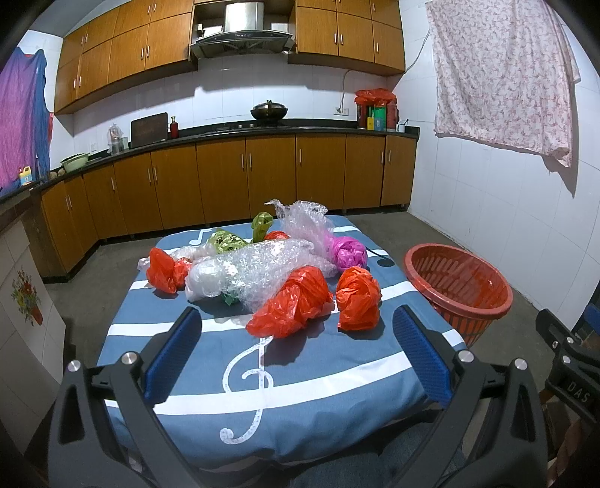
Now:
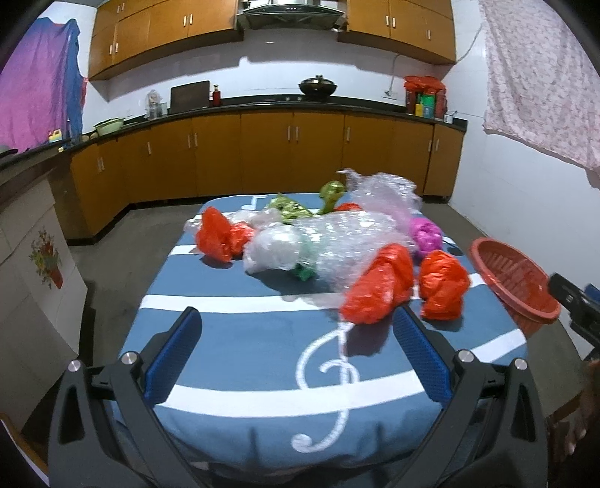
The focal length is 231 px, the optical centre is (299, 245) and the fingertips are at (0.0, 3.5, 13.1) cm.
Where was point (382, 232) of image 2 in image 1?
[290, 258]
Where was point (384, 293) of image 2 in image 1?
[289, 311]
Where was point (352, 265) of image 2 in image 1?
[262, 289]
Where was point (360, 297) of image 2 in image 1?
[259, 316]
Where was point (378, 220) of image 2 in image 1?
[288, 248]
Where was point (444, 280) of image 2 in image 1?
[353, 294]
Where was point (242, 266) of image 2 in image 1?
[185, 296]
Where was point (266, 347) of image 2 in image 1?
[200, 360]
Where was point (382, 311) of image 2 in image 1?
[286, 327]
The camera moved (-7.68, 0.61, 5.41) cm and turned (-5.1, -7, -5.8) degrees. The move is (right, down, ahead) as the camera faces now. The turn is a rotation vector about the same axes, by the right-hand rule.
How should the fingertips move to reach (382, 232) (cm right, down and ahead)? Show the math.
In image 1: (290, 258)
Lens distortion: small
Without the rotation = (290, 258) rotated by (5.1, 7, 5.8) degrees = (318, 238)
Shift in x = 318 − 382 = -64 px
Pixels from centre = 318 − 299 = 19 px
Depth = (focal length × move right − pixels from centre × move ahead) / shift = (231 × (-7.68) − 19 × 5.41) / (-64) = (-1774.08 − 102.79) / (-64) = -1876.87 / (-64) = 29.3 cm
Right of the camera ≈ 10.9 cm
Down from the camera ≈ -1.7 cm
From the fingertips = (right, down, depth) − fingertips = (10.9, -1.7, 29.3) − (0.0, 3.5, 13.1) = (10.9, -5.2, 16.2) cm
Between the fingers? no
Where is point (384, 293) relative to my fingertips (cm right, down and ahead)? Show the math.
In image 1: (289, 311)
Lens distortion: too large to triangulate
Estimated depth ≈ 23.0 cm
Right of the camera ≈ 9.1 cm
Down from the camera ≈ 5.1 cm
From the fingertips = (right, down, depth) − fingertips = (9.1, 5.1, 23.0) − (0.0, 3.5, 13.1) = (9.1, 1.6, 9.9) cm
Between the fingers? no
